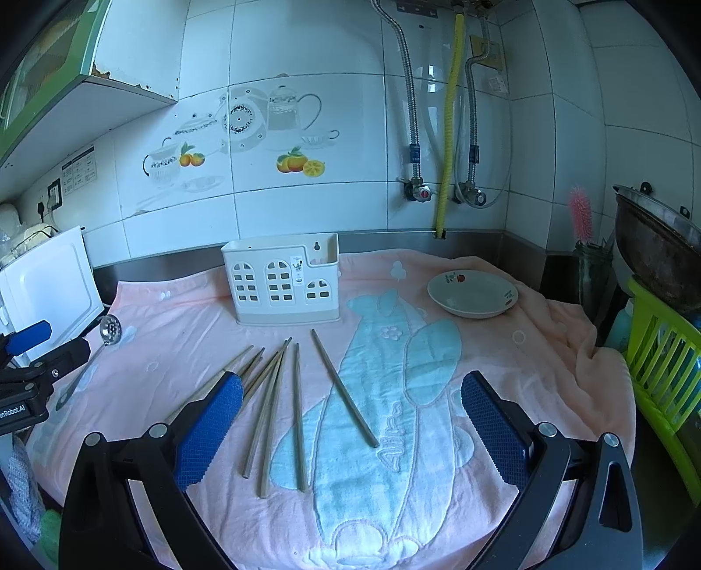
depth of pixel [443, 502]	185 mm
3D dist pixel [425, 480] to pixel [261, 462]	166 mm
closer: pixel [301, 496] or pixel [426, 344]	Pixel [301, 496]
